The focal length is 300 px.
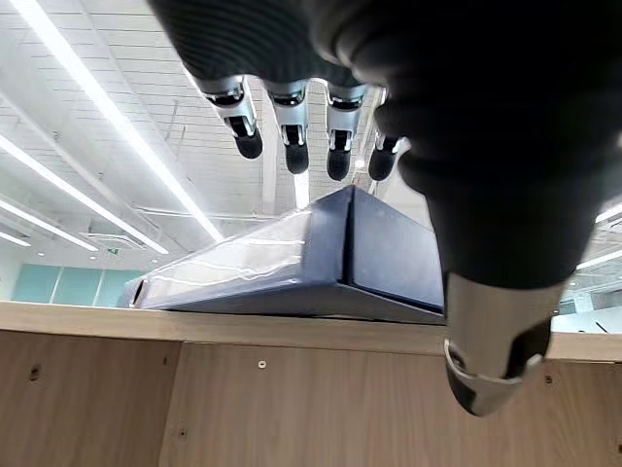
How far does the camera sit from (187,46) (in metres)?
0.075

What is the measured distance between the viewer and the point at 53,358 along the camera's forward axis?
25.0 cm

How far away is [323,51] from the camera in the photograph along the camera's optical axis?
0.229ft

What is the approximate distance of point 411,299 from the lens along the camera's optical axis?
0.566ft

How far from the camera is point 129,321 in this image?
0.218 meters

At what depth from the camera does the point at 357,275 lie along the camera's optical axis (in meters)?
0.142

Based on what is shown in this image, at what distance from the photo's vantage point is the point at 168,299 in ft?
0.719

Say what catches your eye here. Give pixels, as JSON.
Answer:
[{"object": "folder", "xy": [291, 264]}]

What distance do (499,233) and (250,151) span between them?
0.441ft

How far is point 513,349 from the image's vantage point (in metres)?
0.077

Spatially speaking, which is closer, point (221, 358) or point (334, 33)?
point (334, 33)

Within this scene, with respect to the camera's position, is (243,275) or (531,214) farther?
(243,275)

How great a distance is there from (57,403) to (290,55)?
33.0cm

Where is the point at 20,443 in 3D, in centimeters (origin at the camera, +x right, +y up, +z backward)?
(-22.3, -14.6, -22.4)

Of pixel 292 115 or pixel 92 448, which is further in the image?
pixel 92 448

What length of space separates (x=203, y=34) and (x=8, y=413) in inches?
11.72

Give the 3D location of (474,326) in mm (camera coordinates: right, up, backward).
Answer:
(40, -20, -79)

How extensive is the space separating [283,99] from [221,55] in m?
0.058
